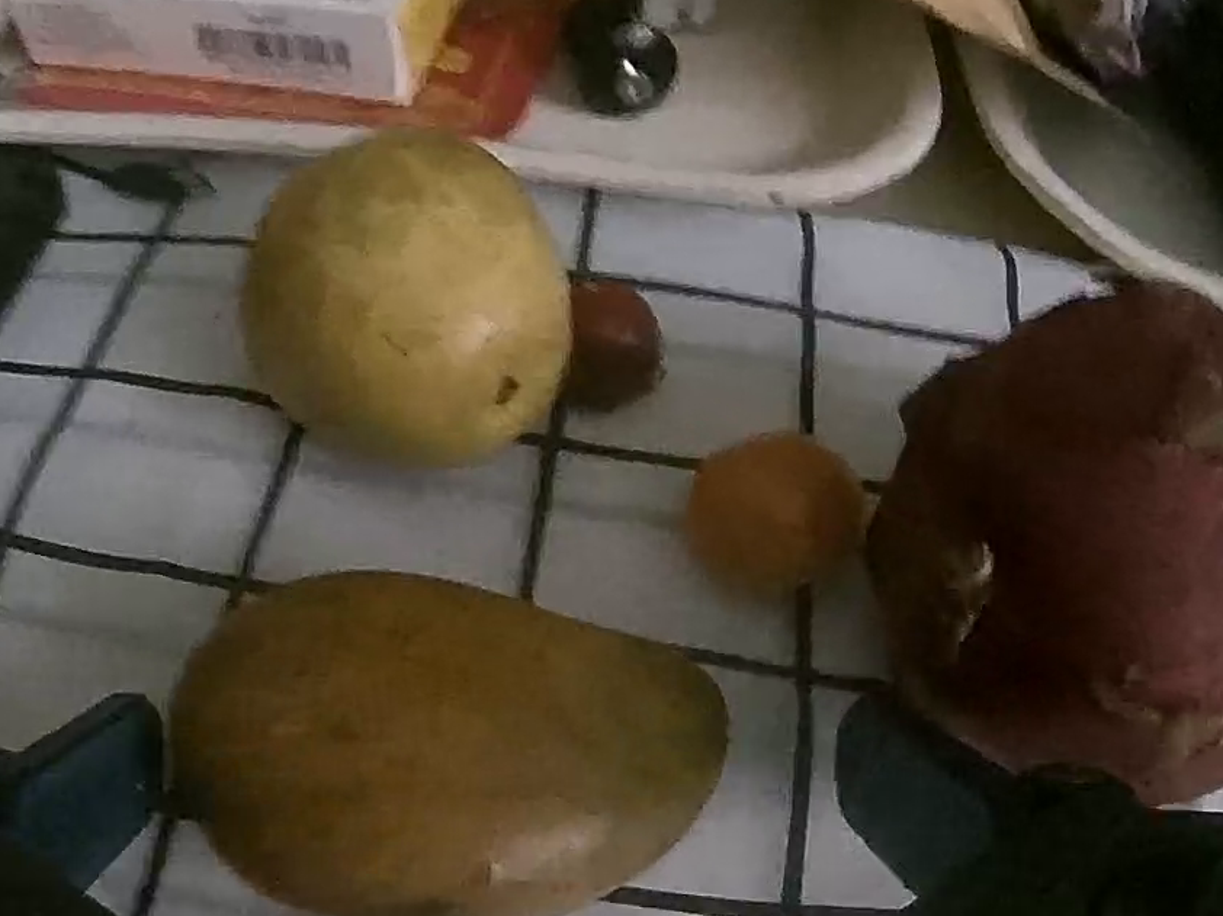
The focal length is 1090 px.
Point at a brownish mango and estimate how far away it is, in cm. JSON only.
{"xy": [443, 748], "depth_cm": 12.2}
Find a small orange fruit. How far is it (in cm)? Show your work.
Location: (773, 511)
Edges: (690, 552), (855, 475)
Span in pixels = sqrt((855 - 690)**2 + (552 - 475)**2) = 182 px
Actual span ~ 2.9 cm
Distance from the camera = focal length * actual span / span in pixels = 1090 * 2.9 / 182 = 17.4 cm
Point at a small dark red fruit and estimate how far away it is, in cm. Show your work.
Location: (612, 343)
Edges: (610, 410), (621, 282)
Span in pixels = sqrt((621 - 610)**2 + (410 - 282)**2) = 128 px
Actual span ~ 2.3 cm
Distance from the camera = focal length * actual span / span in pixels = 1090 * 2.3 / 128 = 19.6 cm
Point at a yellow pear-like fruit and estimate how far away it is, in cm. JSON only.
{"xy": [405, 292], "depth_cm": 15.5}
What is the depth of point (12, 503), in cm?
18.2
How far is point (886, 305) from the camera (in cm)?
21.0
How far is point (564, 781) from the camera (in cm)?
12.3
